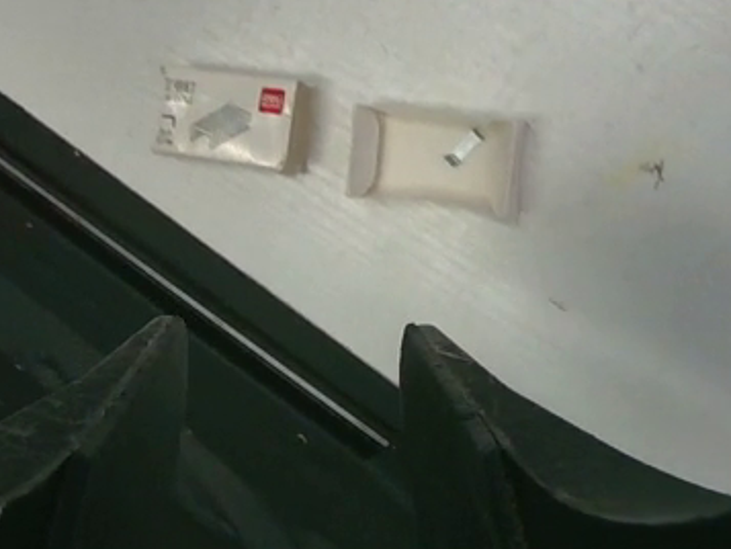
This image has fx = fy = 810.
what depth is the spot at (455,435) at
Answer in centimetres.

9.8 cm

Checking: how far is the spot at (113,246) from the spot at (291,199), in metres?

0.084 m

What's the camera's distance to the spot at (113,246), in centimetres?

31.6 cm

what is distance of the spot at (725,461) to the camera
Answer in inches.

10.0 in

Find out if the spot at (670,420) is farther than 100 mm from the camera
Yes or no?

yes

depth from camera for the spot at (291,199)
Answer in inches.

11.1 in

